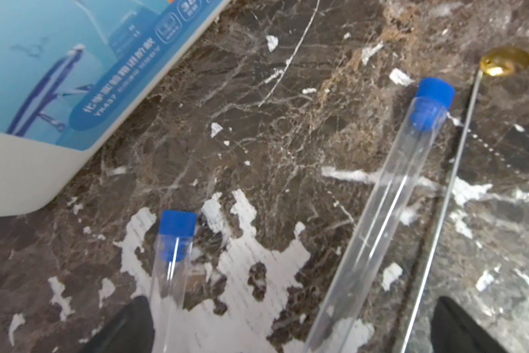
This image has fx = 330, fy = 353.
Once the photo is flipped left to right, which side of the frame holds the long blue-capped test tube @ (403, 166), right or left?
left

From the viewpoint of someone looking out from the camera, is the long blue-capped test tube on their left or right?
right

